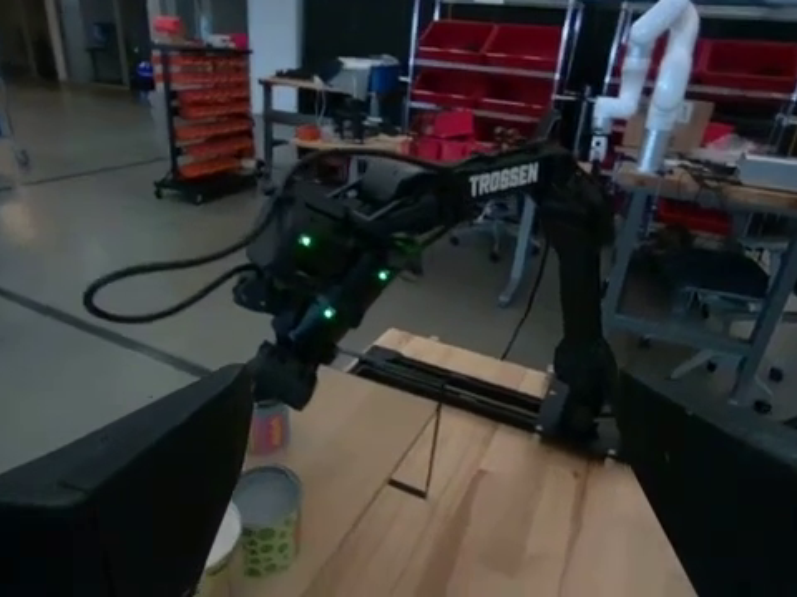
For alignment with the can at (268, 496), is a left correction of the hand required? Return a boolean.
=> true
Measured only along the gripper's pointing direction, how far away from the fingertips is the can at (268, 496)? Roughly is fine. Don't use digits.
=> twenty-five centimetres
